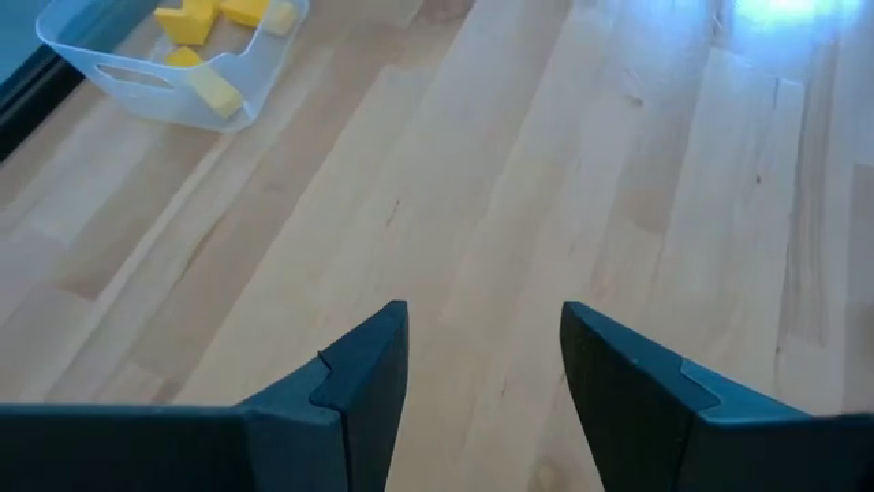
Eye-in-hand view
* **wrist-cam end effector alignment to the yellow block @ <220, 94>:** 18 centimetres to the left / 5 centimetres up
